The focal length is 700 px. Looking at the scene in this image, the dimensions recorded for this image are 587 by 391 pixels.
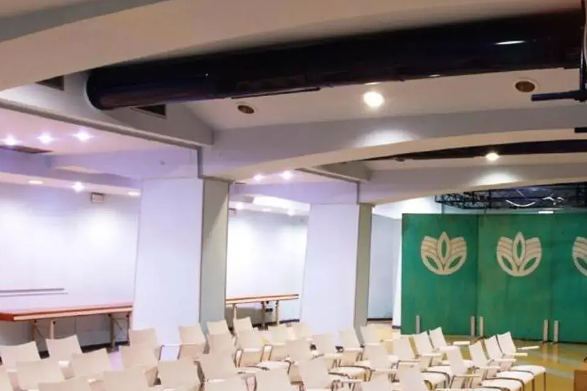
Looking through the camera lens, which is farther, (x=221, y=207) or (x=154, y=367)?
(x=221, y=207)

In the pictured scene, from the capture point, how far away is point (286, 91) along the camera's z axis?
5.93m

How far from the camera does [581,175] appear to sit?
10.7 m

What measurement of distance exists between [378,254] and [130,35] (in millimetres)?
14217

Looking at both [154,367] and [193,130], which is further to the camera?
[193,130]

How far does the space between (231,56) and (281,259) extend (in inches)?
474

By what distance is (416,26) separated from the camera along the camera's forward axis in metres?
5.21

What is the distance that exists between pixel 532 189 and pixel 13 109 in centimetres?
1044

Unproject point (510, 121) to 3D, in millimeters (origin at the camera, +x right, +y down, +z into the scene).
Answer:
(2245, -767, 7004)

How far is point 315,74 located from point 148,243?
4.79 m

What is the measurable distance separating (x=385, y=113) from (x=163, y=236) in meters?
3.51

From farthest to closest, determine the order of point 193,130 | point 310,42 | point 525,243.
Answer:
1. point 525,243
2. point 193,130
3. point 310,42

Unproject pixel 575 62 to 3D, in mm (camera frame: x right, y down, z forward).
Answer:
(1947, -925, 4601)

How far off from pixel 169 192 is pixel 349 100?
3.06 metres

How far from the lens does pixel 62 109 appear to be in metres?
7.02

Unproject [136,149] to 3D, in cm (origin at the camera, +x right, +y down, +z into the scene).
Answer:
(-194, -58, 965)

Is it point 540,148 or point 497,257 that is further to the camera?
point 497,257

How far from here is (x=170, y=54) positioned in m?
6.50

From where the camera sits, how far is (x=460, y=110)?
727 cm

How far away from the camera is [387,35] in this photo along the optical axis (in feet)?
17.5

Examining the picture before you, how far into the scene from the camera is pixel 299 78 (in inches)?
225

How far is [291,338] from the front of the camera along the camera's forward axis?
856 cm

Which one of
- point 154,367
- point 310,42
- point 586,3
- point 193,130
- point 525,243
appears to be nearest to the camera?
point 586,3
